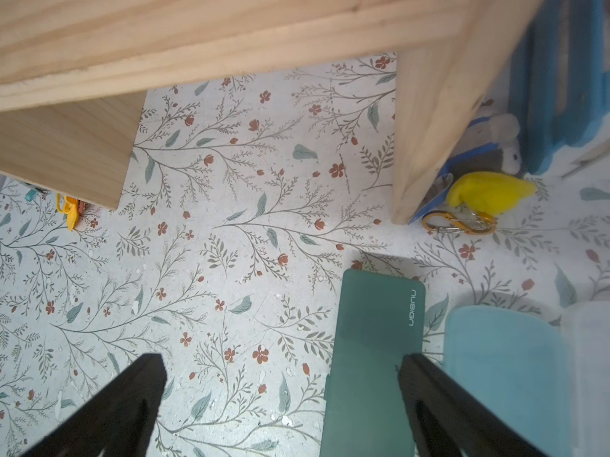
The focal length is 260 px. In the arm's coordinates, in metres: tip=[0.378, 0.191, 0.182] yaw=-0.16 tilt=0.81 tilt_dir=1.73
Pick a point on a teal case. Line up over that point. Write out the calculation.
Teal case: at (380, 319)
Spot straight below the gripper: (332, 334)
Gap right in the image ≈ 0.040 m
Gap up in the image ≈ 0.012 m
Image right, in the arm's axes = (cos(yaw), sin(yaw)) = (cos(-0.16), sin(-0.16)) = (0.987, -0.159)
Image up, in the arm's axes = (-sin(yaw), cos(yaw)) = (0.159, 0.987)
Move = gap right · image right + gap up · image up = 0.040 · (0.987, -0.159) + 0.012 · (0.159, 0.987) = (0.041, 0.005) m
Goal = tip + move = (0.378, 0.191) + (0.041, 0.005) = (0.419, 0.196) m
Distance to move = √(0.041² + 0.005²) = 0.041 m
Already lined up (within 0.02 m)? 0.041 ≥ 0.02, so no
